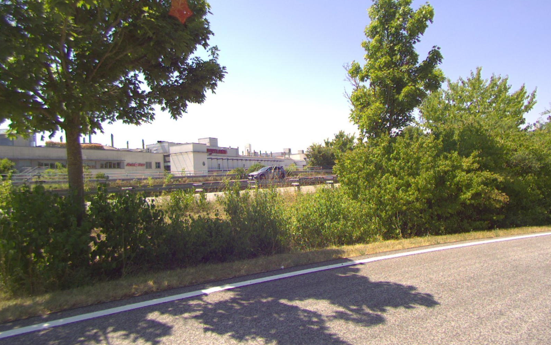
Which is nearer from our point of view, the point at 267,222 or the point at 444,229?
the point at 267,222

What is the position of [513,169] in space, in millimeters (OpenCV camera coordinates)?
(9165, -121, 13279)

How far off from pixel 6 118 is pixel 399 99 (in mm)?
10629

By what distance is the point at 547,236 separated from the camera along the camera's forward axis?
8.19m

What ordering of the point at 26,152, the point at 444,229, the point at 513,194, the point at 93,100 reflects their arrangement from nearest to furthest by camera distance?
the point at 93,100 < the point at 444,229 < the point at 513,194 < the point at 26,152

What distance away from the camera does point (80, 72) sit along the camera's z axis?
17.0 feet

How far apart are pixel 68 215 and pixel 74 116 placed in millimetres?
1521

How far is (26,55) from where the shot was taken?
176 inches

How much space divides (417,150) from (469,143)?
3415 millimetres

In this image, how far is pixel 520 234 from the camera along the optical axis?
8.34 m

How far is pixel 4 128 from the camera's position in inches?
227

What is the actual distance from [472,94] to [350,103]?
9.12 metres

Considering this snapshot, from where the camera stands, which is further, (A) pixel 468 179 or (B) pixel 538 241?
(A) pixel 468 179

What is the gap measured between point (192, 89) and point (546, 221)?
12.0m

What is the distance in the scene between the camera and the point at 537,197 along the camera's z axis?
1290 cm

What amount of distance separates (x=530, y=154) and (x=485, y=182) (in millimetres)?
3016

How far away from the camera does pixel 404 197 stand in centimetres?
958

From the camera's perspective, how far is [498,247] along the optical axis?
682 centimetres

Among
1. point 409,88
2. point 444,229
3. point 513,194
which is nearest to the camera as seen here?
point 444,229

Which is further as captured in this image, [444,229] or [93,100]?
[444,229]

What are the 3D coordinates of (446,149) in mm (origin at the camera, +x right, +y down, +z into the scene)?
(6239, -816, 12494)

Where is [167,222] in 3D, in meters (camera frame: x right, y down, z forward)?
(-2.17, 0.96, 6.79)

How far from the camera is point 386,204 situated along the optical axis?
31.7ft
